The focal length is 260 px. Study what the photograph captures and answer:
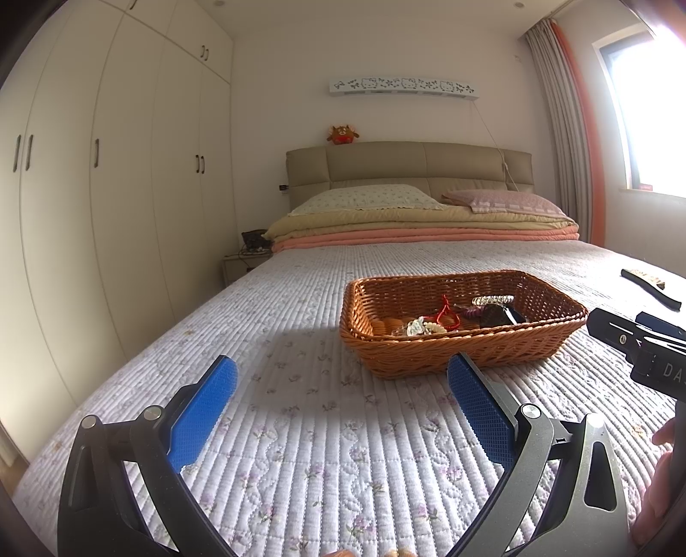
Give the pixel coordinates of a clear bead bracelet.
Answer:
(493, 299)

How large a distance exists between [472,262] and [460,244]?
358 mm

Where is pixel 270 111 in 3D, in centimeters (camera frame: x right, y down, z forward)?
(-57.2, -136.6, 170.7)

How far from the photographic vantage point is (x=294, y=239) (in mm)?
1194

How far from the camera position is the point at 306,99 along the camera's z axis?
65.72 inches

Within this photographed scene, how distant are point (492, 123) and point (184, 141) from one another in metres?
2.254

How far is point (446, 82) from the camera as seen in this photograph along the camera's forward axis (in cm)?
149.3

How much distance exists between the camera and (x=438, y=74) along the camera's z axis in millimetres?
1516

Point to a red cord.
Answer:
[446, 315]

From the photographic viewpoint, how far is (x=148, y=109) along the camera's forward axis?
0.845m

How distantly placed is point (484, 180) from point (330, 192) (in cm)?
116.3

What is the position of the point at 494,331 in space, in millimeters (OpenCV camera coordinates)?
(137, 43, 209)

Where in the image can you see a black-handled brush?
(652, 287)

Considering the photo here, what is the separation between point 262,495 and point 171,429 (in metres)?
0.126

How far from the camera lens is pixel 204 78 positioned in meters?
1.260

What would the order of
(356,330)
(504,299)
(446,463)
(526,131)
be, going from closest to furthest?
1. (446,463)
2. (356,330)
3. (504,299)
4. (526,131)

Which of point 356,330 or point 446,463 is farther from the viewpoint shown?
point 356,330

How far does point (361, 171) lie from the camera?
1662 millimetres

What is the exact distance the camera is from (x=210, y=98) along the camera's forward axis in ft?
4.592

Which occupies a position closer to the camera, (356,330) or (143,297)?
(356,330)

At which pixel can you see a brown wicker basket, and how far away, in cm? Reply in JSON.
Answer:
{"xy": [506, 343], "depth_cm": 21.2}
